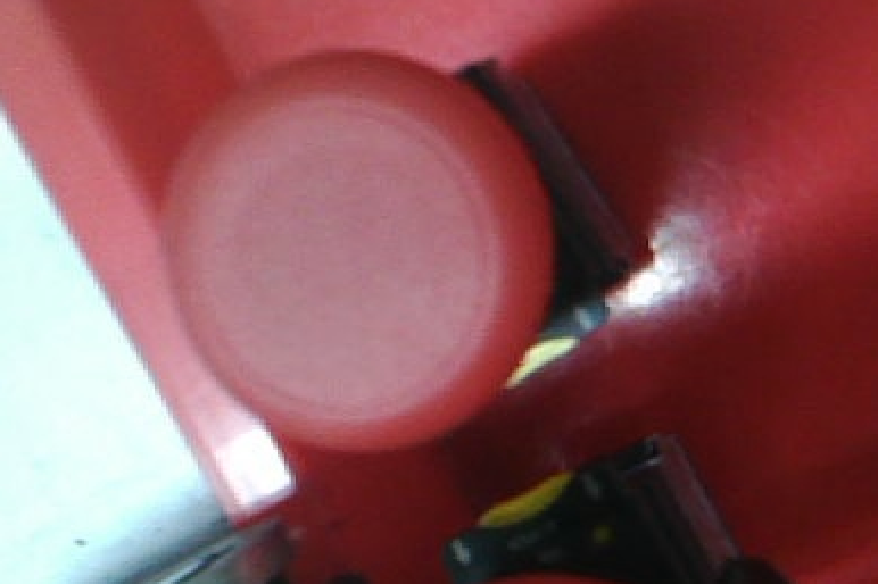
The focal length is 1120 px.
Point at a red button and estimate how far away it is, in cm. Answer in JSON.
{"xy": [358, 230], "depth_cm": 10.6}
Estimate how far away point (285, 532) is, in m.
0.135
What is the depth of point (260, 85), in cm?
10.7
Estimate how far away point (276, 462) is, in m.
0.155
